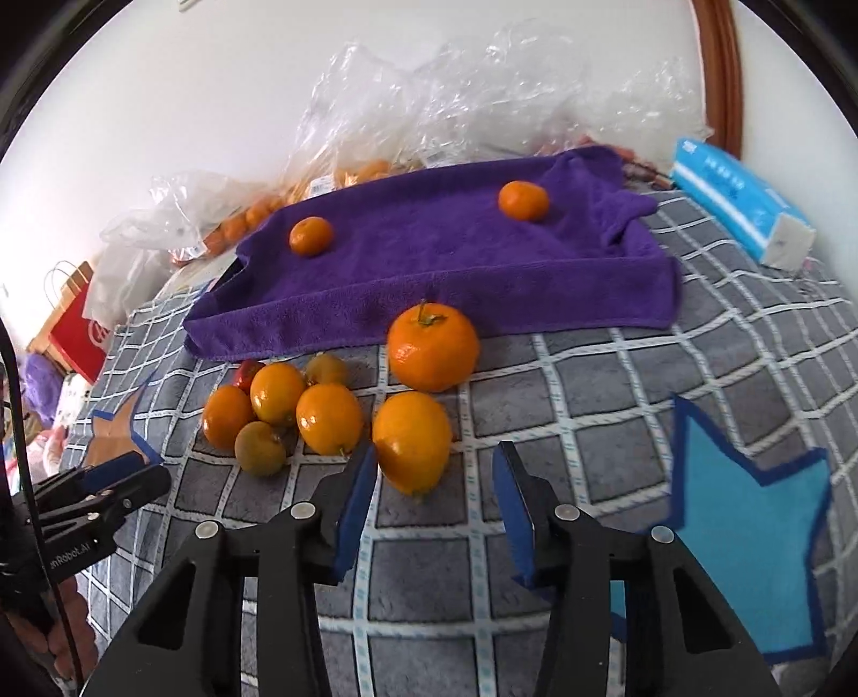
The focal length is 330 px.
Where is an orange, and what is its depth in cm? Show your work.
Pixel: (433, 345)
Opposite edges: (387, 347), (479, 347)
Span in the image = 479 - 387 = 92 px
True span ≈ 4.1 cm
Depth = focal length * true span / span in the image = 330 * 4.1 / 92 = 14.7 cm
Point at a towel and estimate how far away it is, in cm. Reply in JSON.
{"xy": [433, 236], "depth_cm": 25.2}
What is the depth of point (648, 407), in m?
0.127
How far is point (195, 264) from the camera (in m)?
0.396
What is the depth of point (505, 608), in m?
0.086
